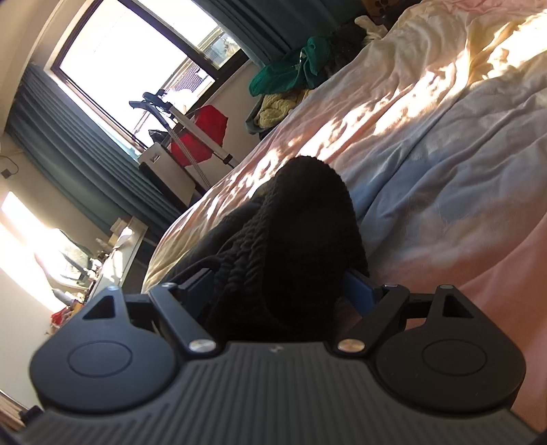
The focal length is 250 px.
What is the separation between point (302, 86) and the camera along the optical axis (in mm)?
1316

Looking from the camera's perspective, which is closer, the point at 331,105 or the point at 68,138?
the point at 331,105

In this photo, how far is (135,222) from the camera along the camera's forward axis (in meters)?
1.776

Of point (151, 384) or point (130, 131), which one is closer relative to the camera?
point (151, 384)

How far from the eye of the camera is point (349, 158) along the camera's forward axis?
14.22 inches

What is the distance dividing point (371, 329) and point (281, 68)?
1.563 meters

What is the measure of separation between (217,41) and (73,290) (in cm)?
203.5

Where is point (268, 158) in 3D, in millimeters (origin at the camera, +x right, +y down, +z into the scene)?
(-23, -127, 569)

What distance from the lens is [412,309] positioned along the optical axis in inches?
2.99

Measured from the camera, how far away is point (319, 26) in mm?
1325

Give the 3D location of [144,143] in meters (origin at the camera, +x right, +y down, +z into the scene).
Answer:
(-1.110, -0.591, 1.851)

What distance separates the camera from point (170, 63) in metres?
1.573

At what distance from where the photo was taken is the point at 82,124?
4.792ft

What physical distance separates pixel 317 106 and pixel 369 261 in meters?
0.442

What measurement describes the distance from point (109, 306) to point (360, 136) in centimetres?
39.6

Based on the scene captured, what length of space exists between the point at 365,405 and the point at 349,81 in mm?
604

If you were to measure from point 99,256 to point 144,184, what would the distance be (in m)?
0.655

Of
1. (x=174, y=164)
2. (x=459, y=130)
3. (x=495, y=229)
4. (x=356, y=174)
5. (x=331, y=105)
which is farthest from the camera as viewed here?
(x=174, y=164)

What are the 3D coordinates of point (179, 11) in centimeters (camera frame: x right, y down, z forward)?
(-73.7, -151.3, 133.3)

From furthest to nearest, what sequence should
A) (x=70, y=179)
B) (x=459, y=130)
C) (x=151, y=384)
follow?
(x=70, y=179) → (x=459, y=130) → (x=151, y=384)

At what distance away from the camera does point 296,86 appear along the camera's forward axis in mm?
1304

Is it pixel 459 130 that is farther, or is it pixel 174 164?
pixel 174 164

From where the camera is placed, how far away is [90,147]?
60.76 inches
